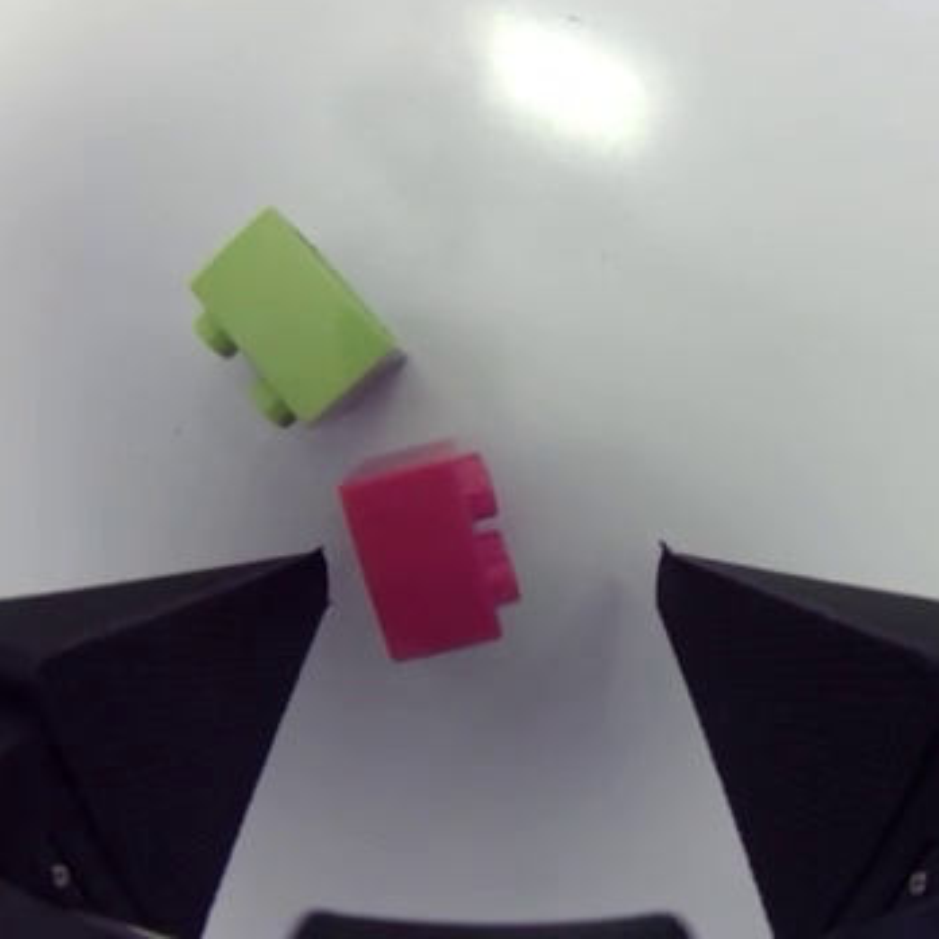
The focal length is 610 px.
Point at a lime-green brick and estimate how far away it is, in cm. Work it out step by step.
Location: (295, 319)
Edge pixels: (245, 361), (341, 277)
Span in the image = √((341 - 245)² + (361 - 277)²) = 128 px
True span ≈ 2.0 cm
Depth = focal length × true span / span in the image = 610 × 2.0 / 128 = 9.5 cm
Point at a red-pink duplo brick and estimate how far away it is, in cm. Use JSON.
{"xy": [430, 551], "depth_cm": 9.5}
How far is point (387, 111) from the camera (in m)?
0.120
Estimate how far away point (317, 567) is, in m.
0.114
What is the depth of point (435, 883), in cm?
13.1
